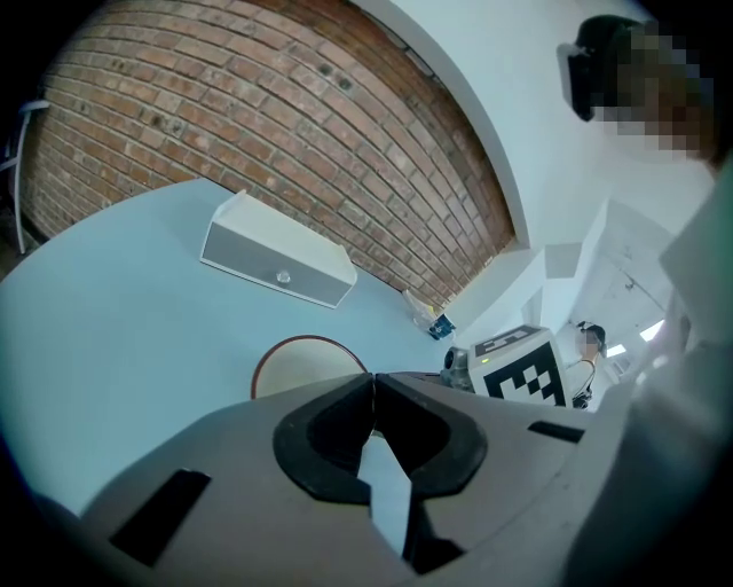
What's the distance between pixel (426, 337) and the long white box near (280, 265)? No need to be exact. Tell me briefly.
It's about 523 millimeters.

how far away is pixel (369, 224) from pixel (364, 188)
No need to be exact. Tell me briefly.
My estimate is 119 millimeters.

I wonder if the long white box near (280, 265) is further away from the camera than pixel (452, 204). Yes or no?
No

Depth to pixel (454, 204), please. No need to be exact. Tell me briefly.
Maybe 603 millimeters.

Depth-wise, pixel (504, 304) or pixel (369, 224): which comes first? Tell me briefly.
It looks like pixel (369, 224) is nearer.

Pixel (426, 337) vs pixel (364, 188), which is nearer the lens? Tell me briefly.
That would be pixel (364, 188).

